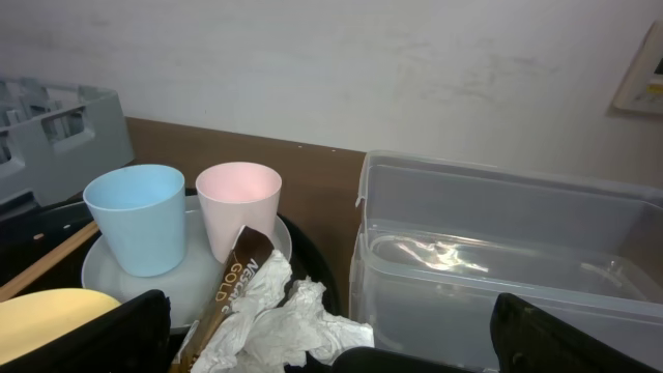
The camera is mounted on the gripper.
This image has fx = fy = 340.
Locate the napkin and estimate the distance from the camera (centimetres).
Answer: 280,326, 23 cm
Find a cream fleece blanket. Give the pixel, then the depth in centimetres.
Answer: No cream fleece blanket visible
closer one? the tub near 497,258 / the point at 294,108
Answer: The tub near 497,258
